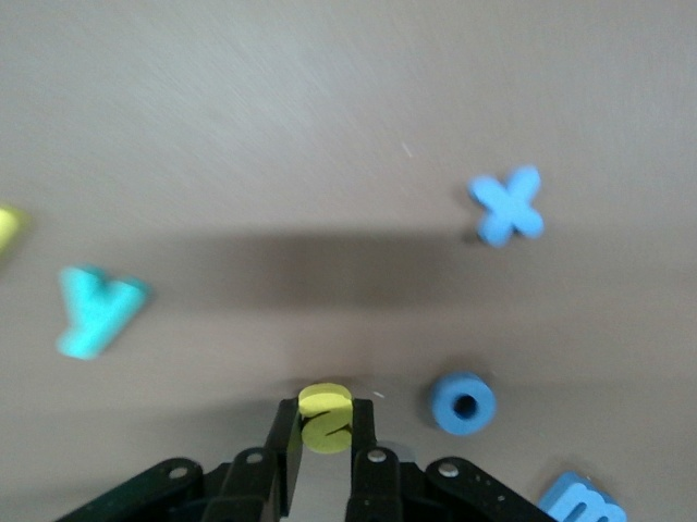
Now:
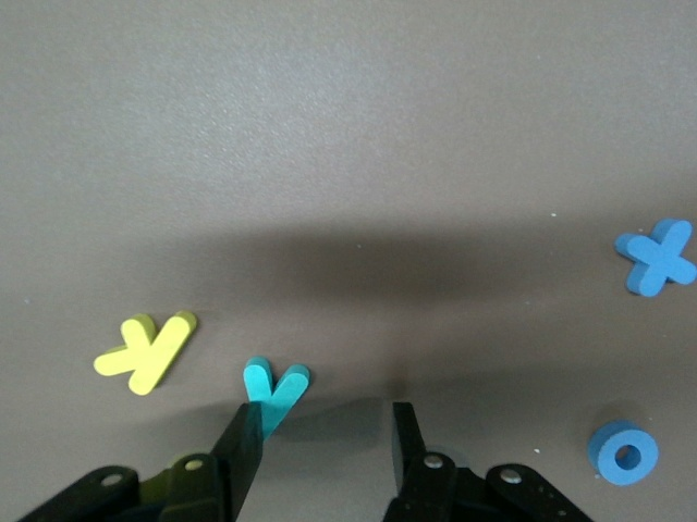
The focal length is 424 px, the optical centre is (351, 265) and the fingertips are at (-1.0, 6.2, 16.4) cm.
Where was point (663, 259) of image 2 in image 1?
[512, 207]
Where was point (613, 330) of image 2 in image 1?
[461, 278]
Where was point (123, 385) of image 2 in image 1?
out of view
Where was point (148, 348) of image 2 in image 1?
out of view
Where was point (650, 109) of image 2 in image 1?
[508, 69]
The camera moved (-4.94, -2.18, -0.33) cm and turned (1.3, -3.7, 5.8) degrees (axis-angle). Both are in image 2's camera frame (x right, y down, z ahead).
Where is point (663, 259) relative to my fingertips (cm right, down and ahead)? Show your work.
In image 1: (512, 207)
Lens distortion: small
Corrected for the turn = (512, 207) rotated by (-1.3, 3.7, -5.8) degrees = (537, 198)
Disparity in x = 537 − 663 = -126 px
Pixels from centre = 537 − 351 = 186 px
Depth = (focal length × move right − pixels from centre × move ahead) ÷ disparity = (424 × (-4.94) − 186 × (-0.33)) ÷ (-126) = (-2094.56 − (-61.38)) ÷ (-126) = -2033.18 ÷ (-126) = 16.1 cm
Right of the camera ≈ 12.0 cm
Down from the camera ≈ -0.2 cm
From the fingertips = (right, down, depth) − fingertips = (12.0, -0.2, 16.1) − (-1.0, 6.2, 16.4) = (13.0, -6.4, -0.3) cm
Between the fingers? no
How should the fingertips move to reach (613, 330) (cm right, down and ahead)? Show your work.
In image 1: (461, 278)
Lens distortion: small
Corrected for the turn = (461, 278) rotated by (-1.3, 3.7, -5.8) degrees = (492, 275)
Disparity in x = 492 − 613 = -121 px
Pixels from centre = 492 − 351 = 141 px
Depth = (focal length × move right − pixels from centre × move ahead) ÷ disparity = (424 × (-4.94) − 141 × (-0.33)) ÷ (-121) = (-2094.56 − (-46.53)) ÷ (-121) = -2048.03 ÷ (-121) = 16.9 cm
Right of the camera ≈ 10.6 cm
Down from the camera ≈ 2.6 cm
From the fingertips = (right, down, depth) − fingertips = (10.6, 2.6, 16.9) − (-1.0, 6.2, 16.4) = (11.6, -3.6, 0.5) cm
Between the fingers? no
